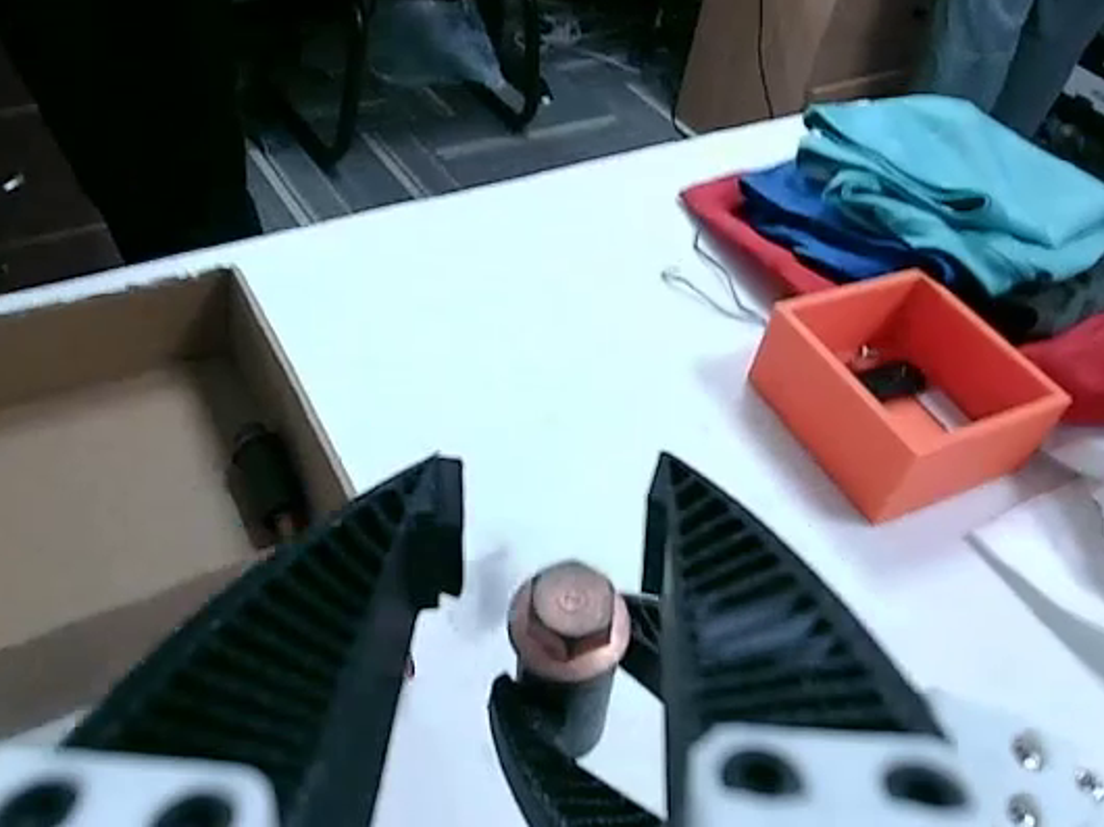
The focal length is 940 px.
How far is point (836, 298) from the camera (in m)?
0.475
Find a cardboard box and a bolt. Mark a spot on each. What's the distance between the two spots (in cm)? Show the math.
Cardboard box: pixel (53, 519), depth ≈ 37.5 cm
Bolt: pixel (571, 609), depth ≈ 16.2 cm
Gap across the image ≈ 19.4 cm
Depth gap = 37.5 - 16.2 = 21.3 cm
Straight-line distance = √(gap across the image² + depth gap²) = √(19.4² + 21.3²) = 28.8 cm
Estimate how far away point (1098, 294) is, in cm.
54.5
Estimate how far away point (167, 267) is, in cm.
49.4
